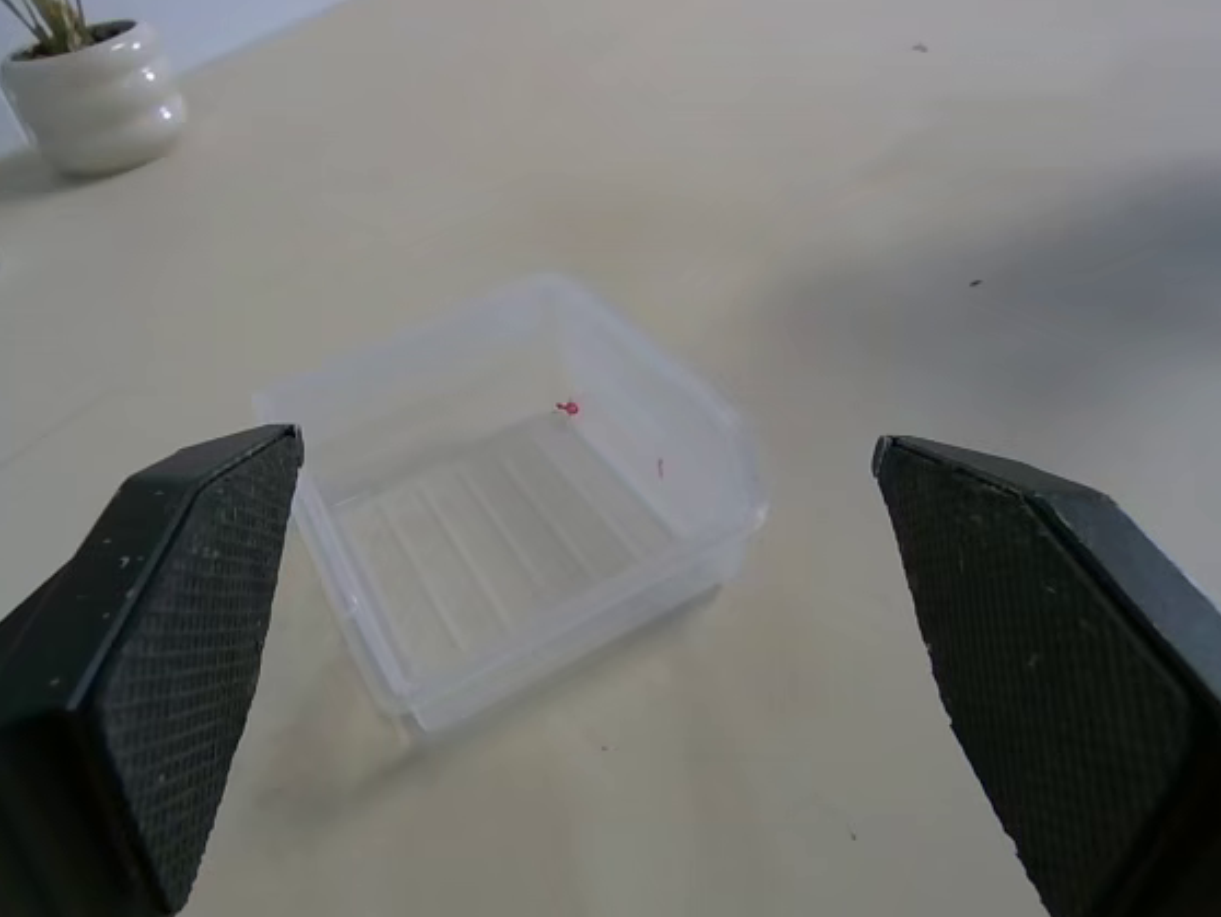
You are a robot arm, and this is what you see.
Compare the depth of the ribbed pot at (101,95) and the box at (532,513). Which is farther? the ribbed pot
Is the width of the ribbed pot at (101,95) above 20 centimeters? nope
